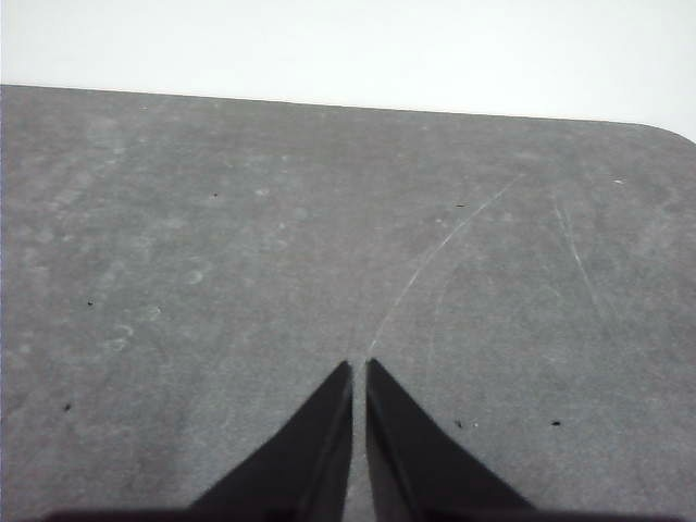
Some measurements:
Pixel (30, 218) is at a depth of 38 cm.
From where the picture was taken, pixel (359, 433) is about 25 cm away.
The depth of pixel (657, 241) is 43 cm.
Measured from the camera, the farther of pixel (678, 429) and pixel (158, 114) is pixel (158, 114).
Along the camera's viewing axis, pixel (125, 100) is 63 cm out.
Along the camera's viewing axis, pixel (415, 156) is 56 cm out.
